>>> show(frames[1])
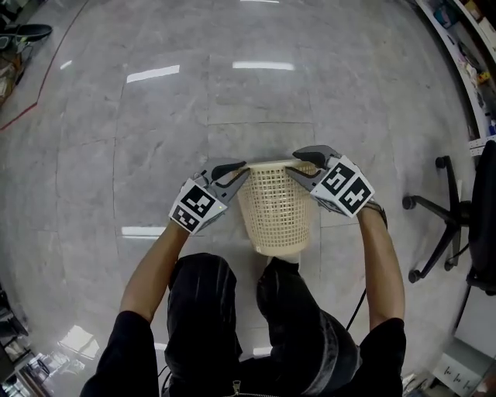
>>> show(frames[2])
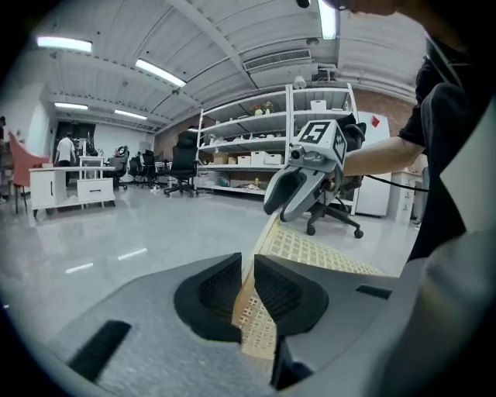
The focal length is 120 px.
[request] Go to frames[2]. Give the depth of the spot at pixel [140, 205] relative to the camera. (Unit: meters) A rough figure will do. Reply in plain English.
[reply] The spot at pixel [140, 205] has a depth from the camera of 1.1 m.
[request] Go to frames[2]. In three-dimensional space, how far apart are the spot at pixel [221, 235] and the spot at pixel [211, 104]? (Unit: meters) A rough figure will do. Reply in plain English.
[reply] The estimated distance from the spot at pixel [211, 104] to the spot at pixel [221, 235] is 3.9 m.
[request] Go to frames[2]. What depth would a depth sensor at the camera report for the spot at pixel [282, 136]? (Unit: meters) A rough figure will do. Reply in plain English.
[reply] In camera coordinates, the spot at pixel [282, 136] has a depth of 2.2 m.
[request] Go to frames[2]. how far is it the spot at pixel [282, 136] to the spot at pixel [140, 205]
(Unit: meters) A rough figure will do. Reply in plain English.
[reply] The vector from the spot at pixel [282, 136] to the spot at pixel [140, 205] has a length of 2.6 m.
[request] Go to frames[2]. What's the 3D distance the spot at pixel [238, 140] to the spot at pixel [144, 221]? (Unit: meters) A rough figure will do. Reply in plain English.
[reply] Between the spot at pixel [238, 140] and the spot at pixel [144, 221], the distance is 1.9 m.
